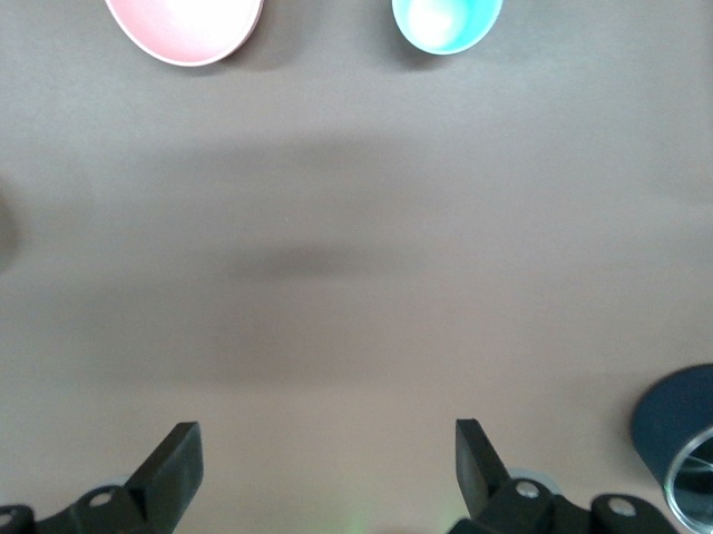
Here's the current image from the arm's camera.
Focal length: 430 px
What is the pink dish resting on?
It is resting on a plain greyish-beige surface.

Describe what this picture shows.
A wrist camera looks down past two black gripper fingers at a plain greyish surface, with part of a pink dish and a turquoise one at the top and a dark blue cylindrical object with a clear, shiny end at the lower right.

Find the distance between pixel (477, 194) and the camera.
Depth: 435 mm.

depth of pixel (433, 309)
It's about 485 mm away.

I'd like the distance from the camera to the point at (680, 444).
It's roughly 431 mm from the lens.

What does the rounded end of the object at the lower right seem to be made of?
It seems to be made of clear glass or plastic.

